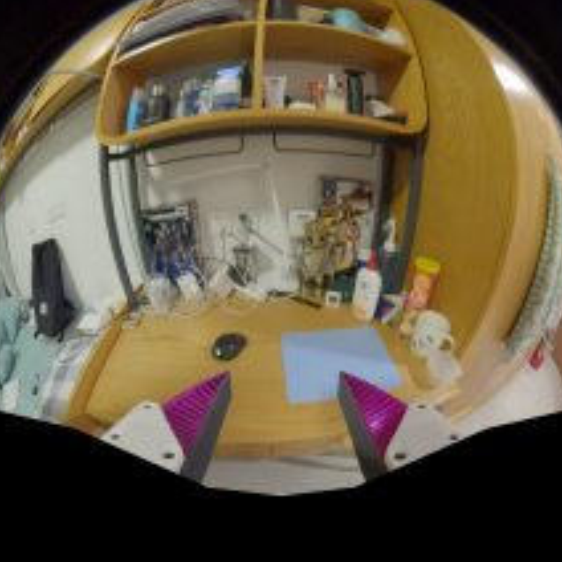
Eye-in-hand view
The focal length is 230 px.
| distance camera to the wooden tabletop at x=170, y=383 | 45.3 centimeters |
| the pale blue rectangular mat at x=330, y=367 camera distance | 49.9 centimeters |
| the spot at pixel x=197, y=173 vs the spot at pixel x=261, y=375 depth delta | 20.1 centimeters |
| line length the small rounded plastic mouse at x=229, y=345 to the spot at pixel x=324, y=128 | 62.3 centimeters |
